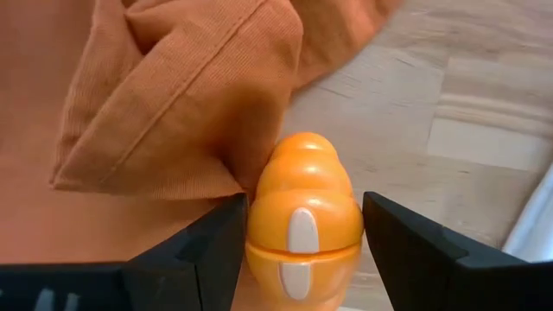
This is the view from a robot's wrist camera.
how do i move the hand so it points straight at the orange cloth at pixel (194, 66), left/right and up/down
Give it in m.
Left 0.036 meters, up 0.051 meters
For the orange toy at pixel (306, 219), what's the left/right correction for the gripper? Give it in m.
Left 0.003 meters
